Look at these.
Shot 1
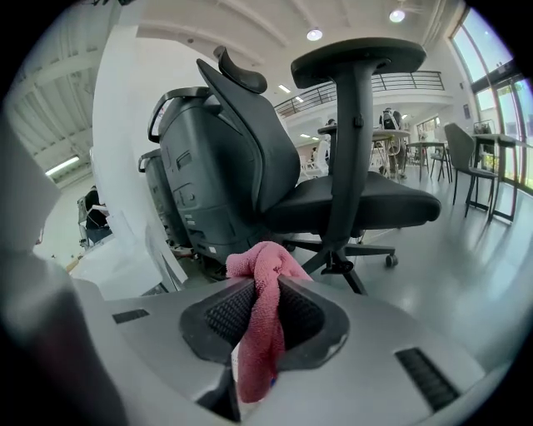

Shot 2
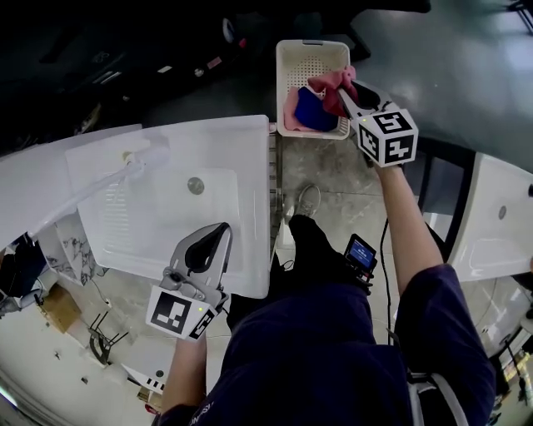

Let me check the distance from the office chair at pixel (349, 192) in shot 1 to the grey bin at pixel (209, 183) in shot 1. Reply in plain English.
493 mm
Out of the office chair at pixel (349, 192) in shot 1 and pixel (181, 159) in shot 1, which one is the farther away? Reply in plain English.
I think pixel (181, 159) in shot 1.
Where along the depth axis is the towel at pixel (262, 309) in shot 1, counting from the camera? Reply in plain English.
The depth is 89 mm.
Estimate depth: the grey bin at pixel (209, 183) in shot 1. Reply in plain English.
Estimated at 489 mm.
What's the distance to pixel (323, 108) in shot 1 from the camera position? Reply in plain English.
The camera is 3779 mm from pixel (323, 108) in shot 1.
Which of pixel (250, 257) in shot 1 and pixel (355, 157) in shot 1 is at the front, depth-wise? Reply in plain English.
Closer: pixel (250, 257) in shot 1
